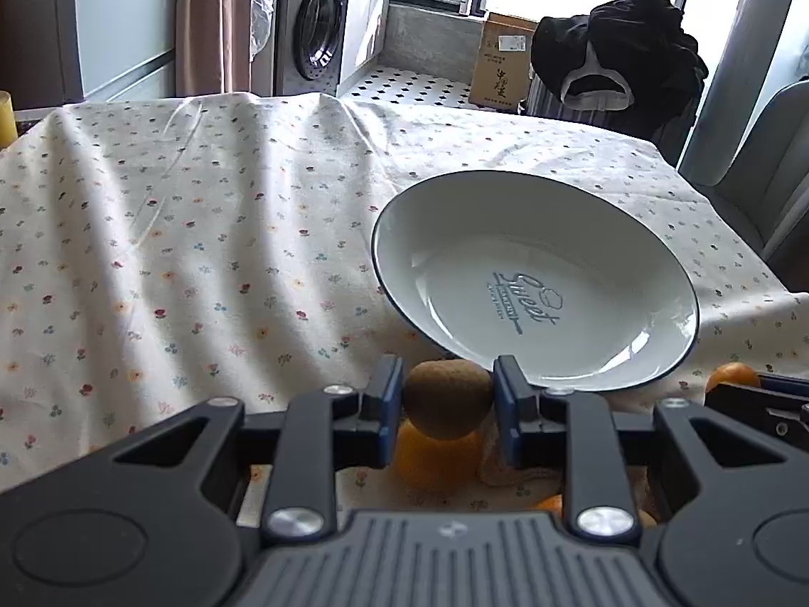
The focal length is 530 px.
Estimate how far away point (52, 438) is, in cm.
19.1
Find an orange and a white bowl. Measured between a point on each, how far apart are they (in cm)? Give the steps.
Orange: at (734, 372), depth: about 19.4 cm
White bowl: at (533, 269), depth: about 36.2 cm
Gap in the image plane: about 7.1 cm
Depth gap = 36.2 - 19.4 = 16.8 cm
Straight-line distance = sqrt(gap in the image plane^2 + depth gap^2) = sqrt(7.1^2 + 16.8^2) = 18.2 cm
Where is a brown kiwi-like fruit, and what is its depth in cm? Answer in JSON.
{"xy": [446, 397], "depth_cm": 12.7}
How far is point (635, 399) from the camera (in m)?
0.29
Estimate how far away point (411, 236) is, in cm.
33.6
